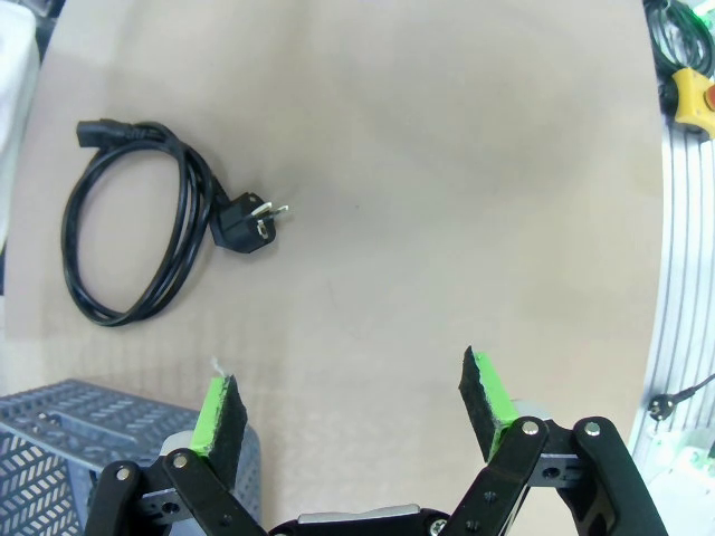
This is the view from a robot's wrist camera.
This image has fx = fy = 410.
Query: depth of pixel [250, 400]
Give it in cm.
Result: 28.5 cm
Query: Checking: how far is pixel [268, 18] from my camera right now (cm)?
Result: 27.7 cm
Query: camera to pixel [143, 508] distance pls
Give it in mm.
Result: 78 mm
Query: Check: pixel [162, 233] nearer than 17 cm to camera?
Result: no
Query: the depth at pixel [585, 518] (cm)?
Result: 7.6 cm
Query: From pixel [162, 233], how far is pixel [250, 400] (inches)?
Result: 5.6 in
